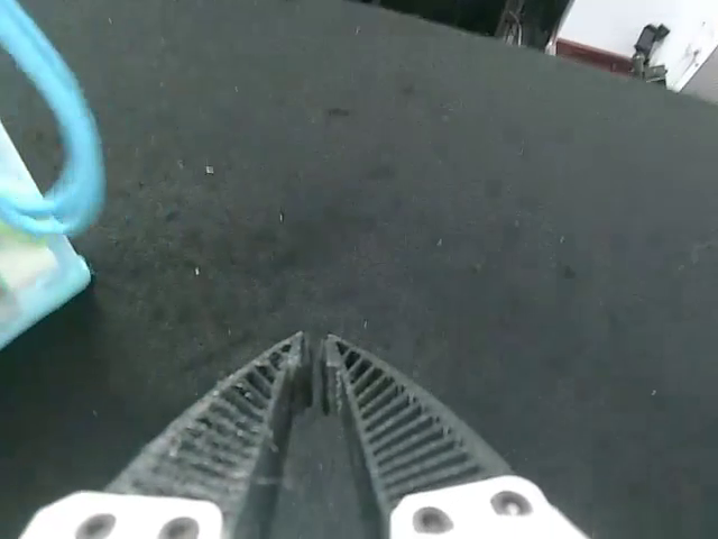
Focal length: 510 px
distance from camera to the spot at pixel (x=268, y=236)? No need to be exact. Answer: 26 centimeters
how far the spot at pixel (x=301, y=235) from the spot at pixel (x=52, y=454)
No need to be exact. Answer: 14 centimeters
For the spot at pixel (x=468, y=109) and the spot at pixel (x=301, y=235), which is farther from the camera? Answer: The spot at pixel (x=468, y=109)
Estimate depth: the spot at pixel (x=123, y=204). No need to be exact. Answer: 26 centimeters
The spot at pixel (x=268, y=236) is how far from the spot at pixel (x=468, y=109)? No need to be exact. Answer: 15 centimeters
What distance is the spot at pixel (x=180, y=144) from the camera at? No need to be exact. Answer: 28 centimeters
